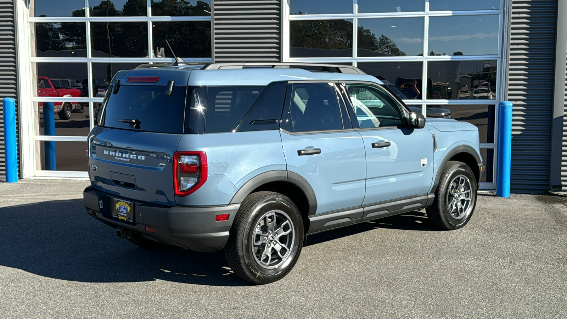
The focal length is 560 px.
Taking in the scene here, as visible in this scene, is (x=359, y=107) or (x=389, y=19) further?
(x=389, y=19)

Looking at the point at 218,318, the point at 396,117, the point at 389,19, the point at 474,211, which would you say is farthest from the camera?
the point at 389,19

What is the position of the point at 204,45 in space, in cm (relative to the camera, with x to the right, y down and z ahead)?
(-137, -198, 973)

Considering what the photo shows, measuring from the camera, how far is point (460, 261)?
534 cm

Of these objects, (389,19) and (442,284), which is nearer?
(442,284)

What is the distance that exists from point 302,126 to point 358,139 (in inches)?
25.2

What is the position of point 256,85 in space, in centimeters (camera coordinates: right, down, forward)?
(-23, -64, 484)

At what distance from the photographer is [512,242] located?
600 centimetres

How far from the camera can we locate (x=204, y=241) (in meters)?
4.39

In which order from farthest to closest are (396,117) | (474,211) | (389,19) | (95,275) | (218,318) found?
1. (389,19)
2. (474,211)
3. (396,117)
4. (95,275)
5. (218,318)

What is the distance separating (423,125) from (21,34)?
24.5 feet

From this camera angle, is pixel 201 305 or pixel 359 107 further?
pixel 359 107

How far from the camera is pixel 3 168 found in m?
9.93

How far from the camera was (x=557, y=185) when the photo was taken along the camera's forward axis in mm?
8586

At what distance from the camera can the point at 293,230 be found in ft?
16.1

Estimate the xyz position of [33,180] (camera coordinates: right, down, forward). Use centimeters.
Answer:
(-445, 37, 995)

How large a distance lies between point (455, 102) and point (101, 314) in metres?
6.77

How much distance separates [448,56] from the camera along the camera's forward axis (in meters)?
8.99

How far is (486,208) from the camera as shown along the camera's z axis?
301 inches

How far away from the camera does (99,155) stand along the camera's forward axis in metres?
4.99

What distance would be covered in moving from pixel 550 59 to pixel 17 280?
25.6 ft

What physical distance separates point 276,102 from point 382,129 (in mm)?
1303

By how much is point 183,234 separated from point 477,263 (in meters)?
2.78
